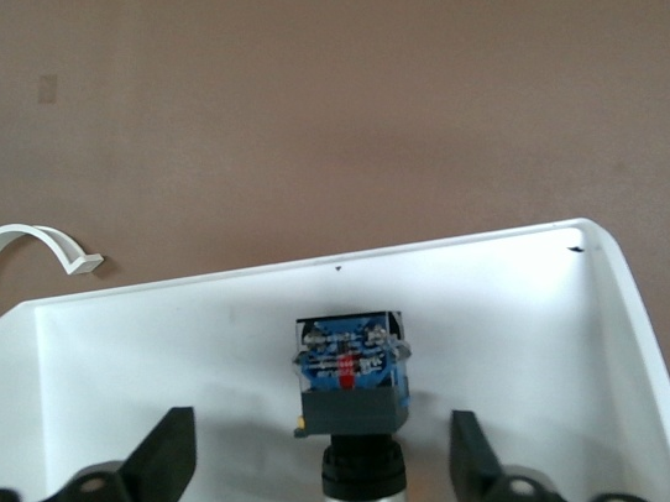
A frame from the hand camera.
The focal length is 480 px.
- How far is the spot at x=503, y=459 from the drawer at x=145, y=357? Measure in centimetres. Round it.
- About 15cm
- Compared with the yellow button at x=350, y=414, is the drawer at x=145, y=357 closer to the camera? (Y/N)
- N
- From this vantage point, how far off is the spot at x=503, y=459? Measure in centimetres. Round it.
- About 17cm
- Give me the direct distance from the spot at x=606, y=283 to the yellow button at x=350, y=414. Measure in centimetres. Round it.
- About 9cm
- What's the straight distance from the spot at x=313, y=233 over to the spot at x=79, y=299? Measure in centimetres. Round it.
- About 22cm
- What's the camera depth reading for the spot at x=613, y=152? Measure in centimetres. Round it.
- About 35cm
